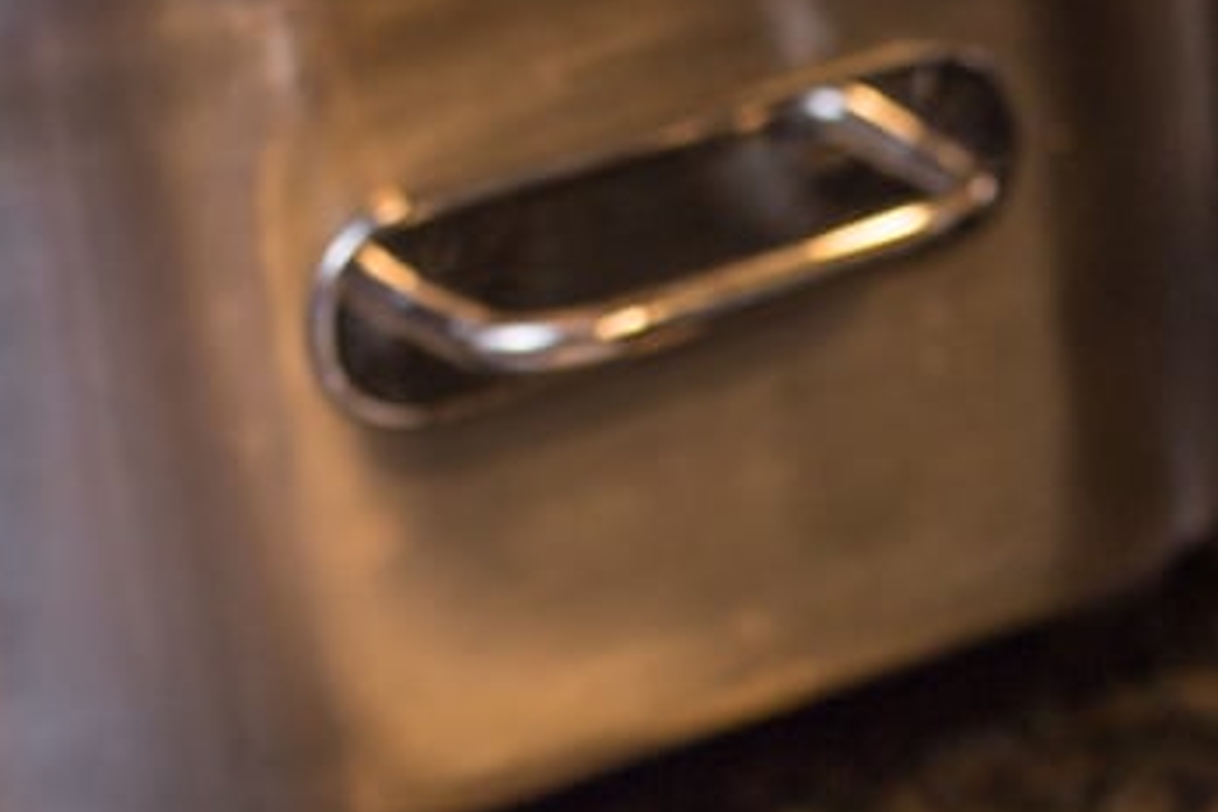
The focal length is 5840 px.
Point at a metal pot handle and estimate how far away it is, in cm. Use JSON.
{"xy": [673, 299], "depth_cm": 89.8}
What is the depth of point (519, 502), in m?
0.903
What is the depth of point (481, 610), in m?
0.907
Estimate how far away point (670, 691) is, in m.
0.931
